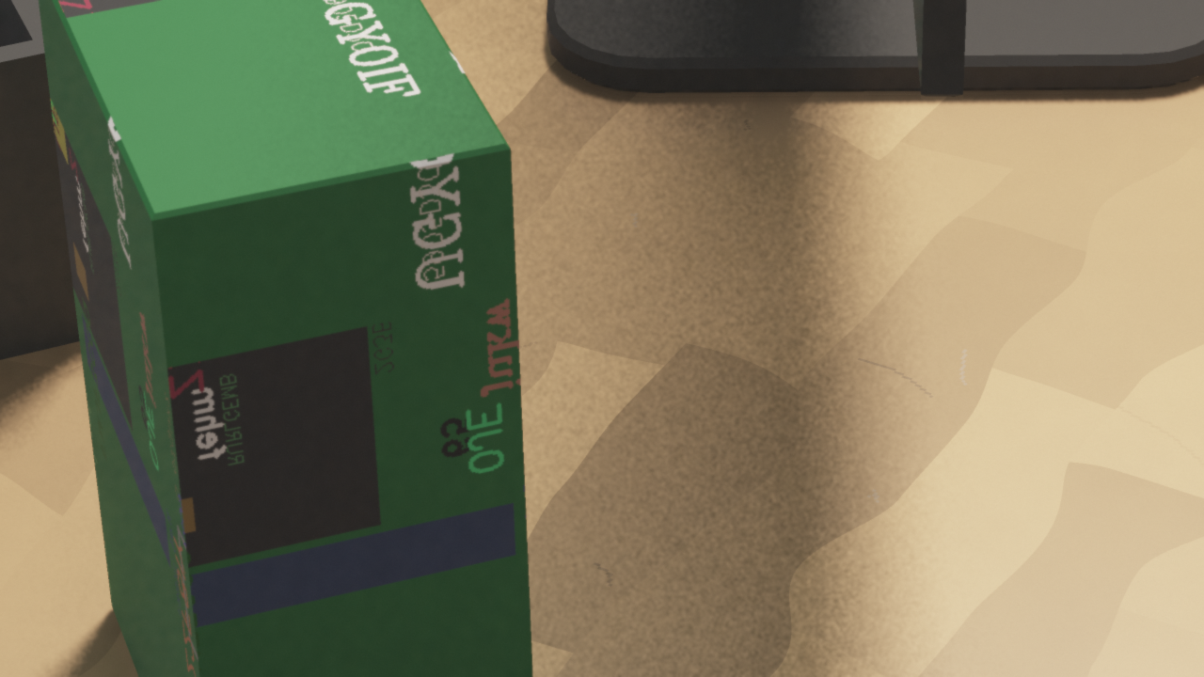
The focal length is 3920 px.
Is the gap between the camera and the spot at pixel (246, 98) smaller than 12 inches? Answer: No.
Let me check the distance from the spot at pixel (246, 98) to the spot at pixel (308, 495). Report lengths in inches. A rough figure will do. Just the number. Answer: 3
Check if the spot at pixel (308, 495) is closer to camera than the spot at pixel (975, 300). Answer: Yes.
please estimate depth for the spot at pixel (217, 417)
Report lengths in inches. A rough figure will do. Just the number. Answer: 26
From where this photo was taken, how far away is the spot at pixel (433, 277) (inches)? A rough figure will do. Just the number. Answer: 26
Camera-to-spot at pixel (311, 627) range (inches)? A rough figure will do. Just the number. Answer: 27
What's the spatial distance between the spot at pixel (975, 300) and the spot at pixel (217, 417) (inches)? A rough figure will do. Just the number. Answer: 10
